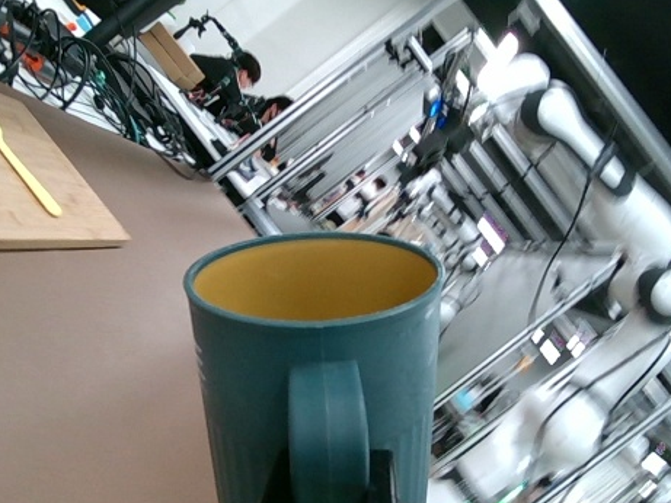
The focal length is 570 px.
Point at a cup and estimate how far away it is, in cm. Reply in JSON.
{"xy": [318, 324], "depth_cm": 14.7}
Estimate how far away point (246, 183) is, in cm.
234.9
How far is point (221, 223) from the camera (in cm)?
147.1
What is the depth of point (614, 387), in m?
1.053
